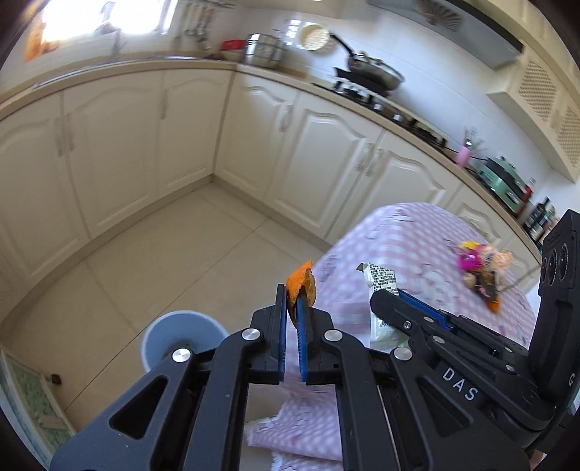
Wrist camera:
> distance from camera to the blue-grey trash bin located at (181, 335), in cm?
about 60 cm
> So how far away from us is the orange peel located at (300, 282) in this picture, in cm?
about 11 cm
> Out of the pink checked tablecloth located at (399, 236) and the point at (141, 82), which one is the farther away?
the point at (141, 82)
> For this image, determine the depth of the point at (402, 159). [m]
about 0.82 m
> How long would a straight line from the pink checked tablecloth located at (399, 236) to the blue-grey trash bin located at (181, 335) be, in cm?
about 67 cm
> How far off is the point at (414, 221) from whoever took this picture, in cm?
about 33 cm
